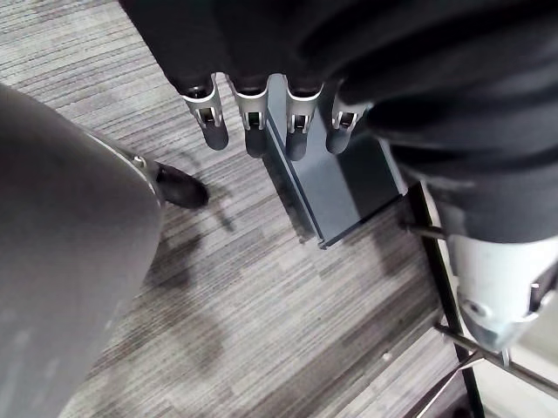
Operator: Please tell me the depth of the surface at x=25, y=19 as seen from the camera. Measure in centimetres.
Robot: 41.9 cm
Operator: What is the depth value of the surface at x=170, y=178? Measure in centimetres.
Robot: 49.8 cm
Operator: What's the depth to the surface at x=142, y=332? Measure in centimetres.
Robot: 54.9 cm
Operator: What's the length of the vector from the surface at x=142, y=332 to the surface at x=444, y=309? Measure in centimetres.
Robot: 90.8 cm
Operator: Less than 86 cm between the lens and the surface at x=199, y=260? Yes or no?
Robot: yes
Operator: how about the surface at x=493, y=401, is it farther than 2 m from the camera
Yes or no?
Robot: no
